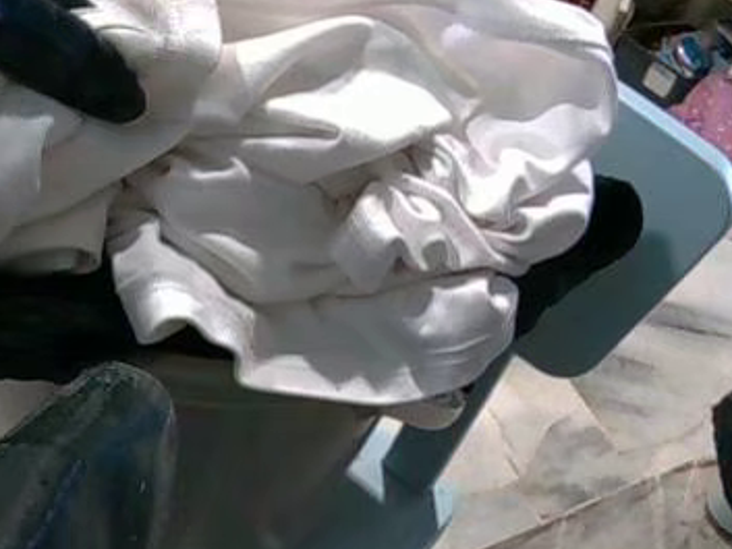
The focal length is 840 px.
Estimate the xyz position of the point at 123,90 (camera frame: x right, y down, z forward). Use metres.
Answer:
(-0.089, -0.067, 0.317)

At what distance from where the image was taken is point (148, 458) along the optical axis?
87 mm

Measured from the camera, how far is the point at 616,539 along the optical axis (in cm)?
108.1

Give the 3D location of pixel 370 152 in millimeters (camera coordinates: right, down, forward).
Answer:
(2, -49, 346)

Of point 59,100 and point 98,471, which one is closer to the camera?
point 98,471

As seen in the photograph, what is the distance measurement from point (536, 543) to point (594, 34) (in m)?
0.797

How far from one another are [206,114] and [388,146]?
7.4cm

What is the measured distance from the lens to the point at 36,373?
32.3cm

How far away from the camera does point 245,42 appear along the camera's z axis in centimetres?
36.1

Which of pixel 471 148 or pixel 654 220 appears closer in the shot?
pixel 471 148

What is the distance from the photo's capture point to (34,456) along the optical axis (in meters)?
0.070

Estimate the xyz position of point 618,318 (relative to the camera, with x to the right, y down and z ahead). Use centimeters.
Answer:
(16.0, 2.8, 52.7)

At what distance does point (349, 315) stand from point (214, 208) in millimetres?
70

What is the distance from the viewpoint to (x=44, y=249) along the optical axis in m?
0.324

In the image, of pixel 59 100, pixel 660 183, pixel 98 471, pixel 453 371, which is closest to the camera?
pixel 98 471

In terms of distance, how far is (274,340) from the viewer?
34.3 cm

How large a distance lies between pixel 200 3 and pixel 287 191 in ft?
0.257

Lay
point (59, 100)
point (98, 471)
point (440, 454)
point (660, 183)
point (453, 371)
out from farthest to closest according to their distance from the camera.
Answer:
point (440, 454), point (660, 183), point (453, 371), point (59, 100), point (98, 471)

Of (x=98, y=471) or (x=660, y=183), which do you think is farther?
(x=660, y=183)

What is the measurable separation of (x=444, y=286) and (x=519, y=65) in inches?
4.79

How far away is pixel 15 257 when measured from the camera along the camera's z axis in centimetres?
32.4

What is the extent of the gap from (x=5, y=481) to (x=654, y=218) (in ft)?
1.581

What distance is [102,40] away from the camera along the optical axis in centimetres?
30.9
